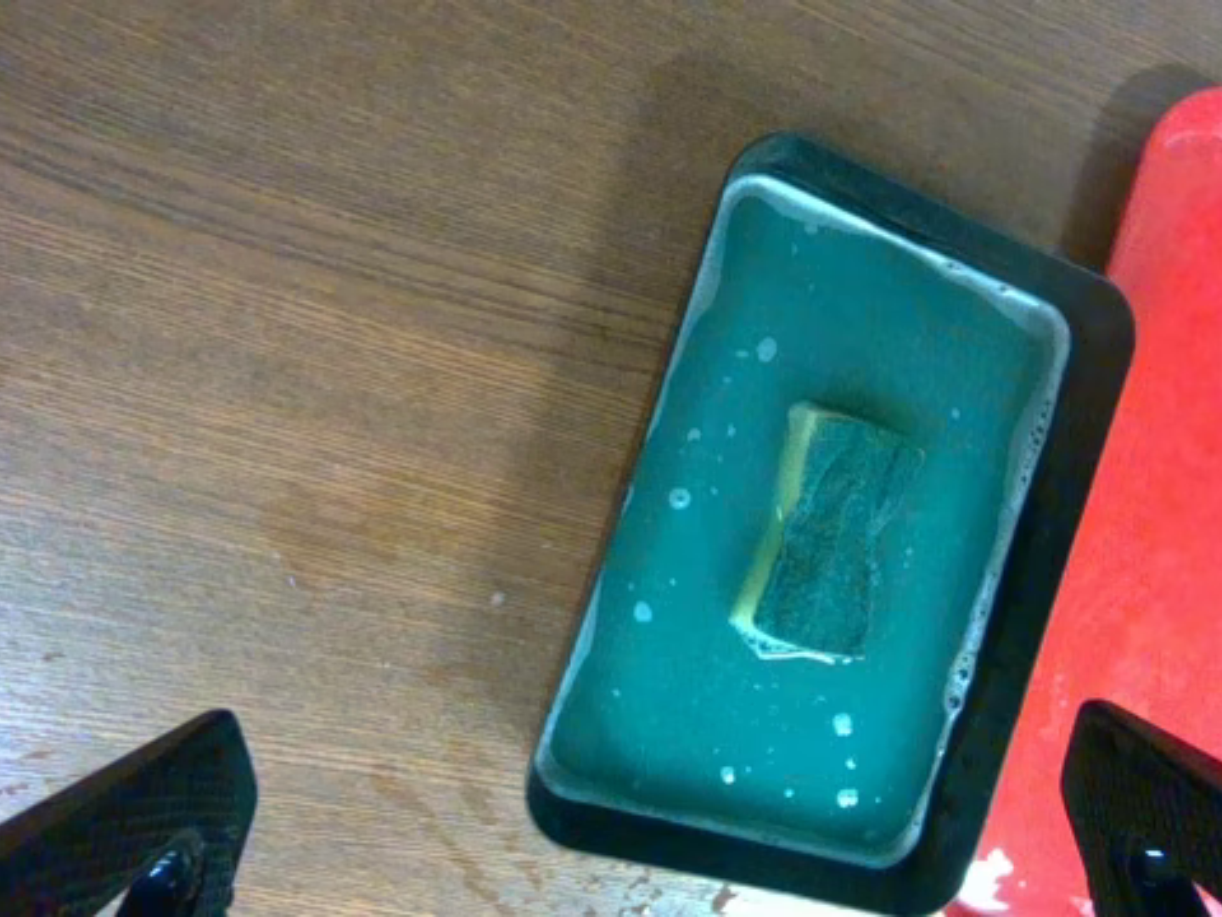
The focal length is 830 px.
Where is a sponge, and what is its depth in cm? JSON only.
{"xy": [851, 462], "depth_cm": 32.8}
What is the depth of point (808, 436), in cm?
32.9
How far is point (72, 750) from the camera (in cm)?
28.8
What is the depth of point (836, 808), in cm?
35.7
